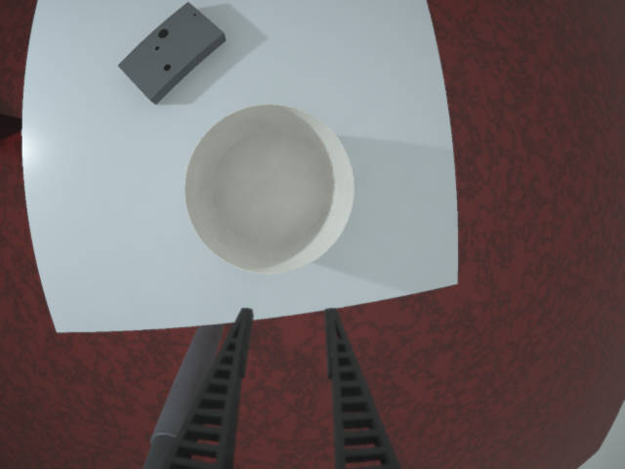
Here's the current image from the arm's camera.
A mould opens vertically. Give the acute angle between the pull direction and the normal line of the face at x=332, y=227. about 81°
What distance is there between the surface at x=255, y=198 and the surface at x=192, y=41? about 26.0 cm
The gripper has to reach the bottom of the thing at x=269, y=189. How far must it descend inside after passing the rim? about 9.2 cm
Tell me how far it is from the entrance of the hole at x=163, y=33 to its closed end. about 1.5 cm
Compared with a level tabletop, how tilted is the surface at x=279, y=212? about 0°
